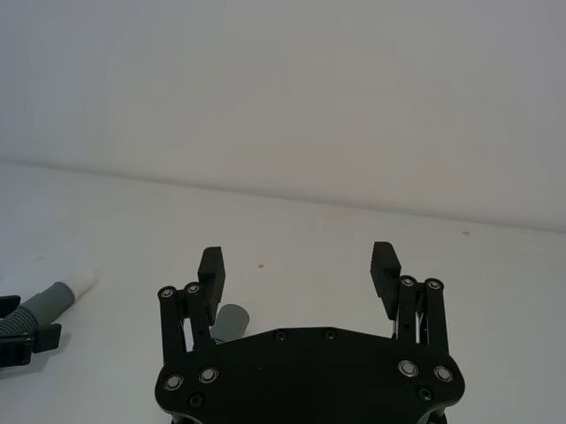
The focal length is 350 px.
What distance is point <387, 39> from the camera at? -> 40.0 cm
farther from camera: point <93, 168> or point <504, 106>? -> Point <93, 168>
Pick the farther one: point <498, 175> or point <537, 298>. -> Point <498, 175>
please estimate depth for point <340, 247> -> 43.6 cm
How far is point <76, 274> from where the picture was taken? -> 39.5 cm
For the log: distance between point <504, 106> and point <387, 39>? -> 15.7 cm
